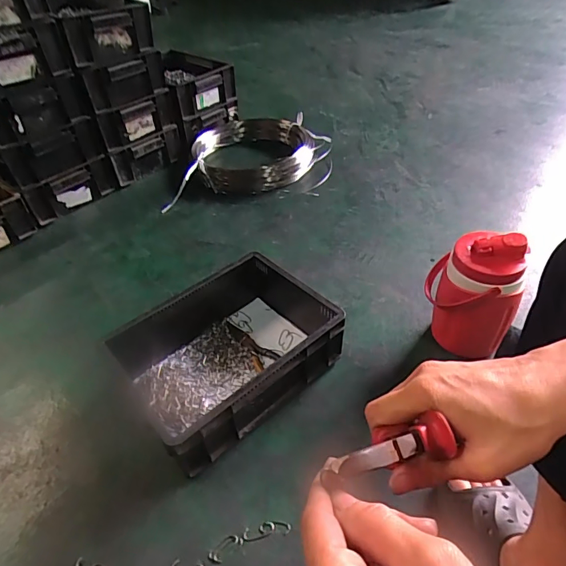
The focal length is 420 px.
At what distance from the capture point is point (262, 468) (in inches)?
24.53

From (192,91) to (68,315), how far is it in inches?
32.14

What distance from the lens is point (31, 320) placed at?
0.899 m

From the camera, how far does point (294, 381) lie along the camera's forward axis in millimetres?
719

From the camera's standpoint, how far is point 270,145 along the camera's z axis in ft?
4.661

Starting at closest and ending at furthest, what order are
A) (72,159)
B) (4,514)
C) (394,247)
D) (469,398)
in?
(469,398)
(4,514)
(394,247)
(72,159)

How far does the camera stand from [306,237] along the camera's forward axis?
1041mm

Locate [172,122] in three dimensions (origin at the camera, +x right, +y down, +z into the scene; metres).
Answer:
(-0.345, -0.502, 1.322)

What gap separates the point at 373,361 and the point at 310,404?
14.6 centimetres

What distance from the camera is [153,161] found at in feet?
4.302

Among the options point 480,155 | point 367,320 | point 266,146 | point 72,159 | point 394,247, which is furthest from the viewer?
point 266,146

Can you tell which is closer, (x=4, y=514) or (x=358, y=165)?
(x=4, y=514)

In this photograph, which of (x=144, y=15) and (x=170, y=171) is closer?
(x=144, y=15)

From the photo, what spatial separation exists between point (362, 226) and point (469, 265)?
435 millimetres

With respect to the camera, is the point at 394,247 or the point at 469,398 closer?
the point at 469,398

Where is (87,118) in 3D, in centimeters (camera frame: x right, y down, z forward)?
(-51.5, -43.2, 111.4)

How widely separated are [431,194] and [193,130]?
30.58 inches

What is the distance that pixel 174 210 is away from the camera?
1.172 metres

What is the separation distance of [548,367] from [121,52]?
1227mm

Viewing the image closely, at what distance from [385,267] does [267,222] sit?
338 millimetres

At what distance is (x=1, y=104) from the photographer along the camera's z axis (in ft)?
3.125

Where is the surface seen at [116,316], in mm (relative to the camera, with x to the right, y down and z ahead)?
(-348, 71, 884)

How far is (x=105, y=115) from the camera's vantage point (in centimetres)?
115.1
